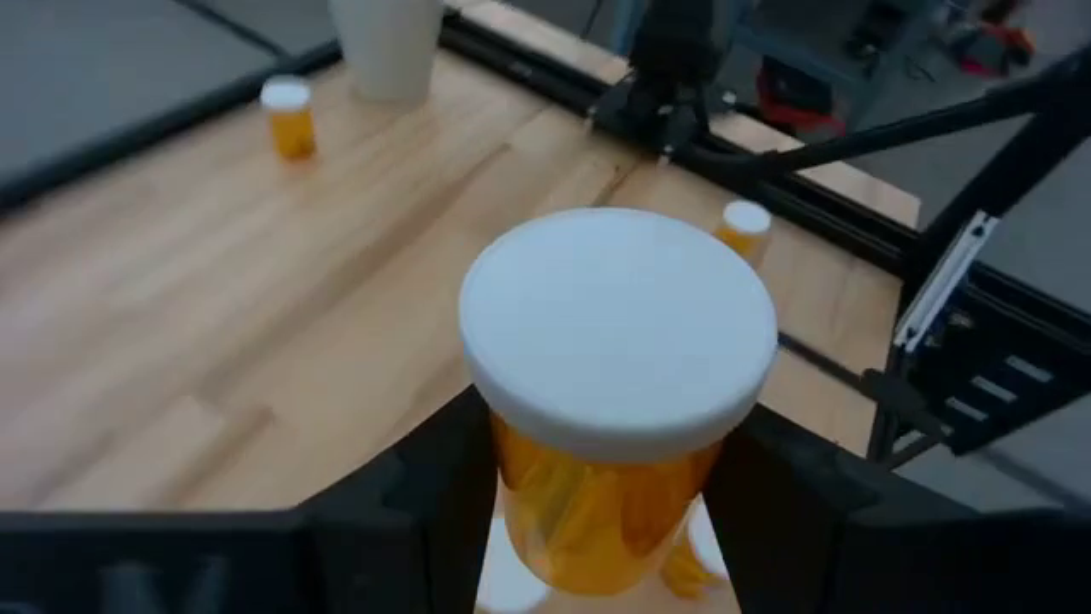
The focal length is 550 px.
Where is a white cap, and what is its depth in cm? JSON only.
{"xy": [619, 316], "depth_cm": 8.0}
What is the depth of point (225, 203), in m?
0.520
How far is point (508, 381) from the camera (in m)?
0.073
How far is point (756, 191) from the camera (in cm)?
66.9
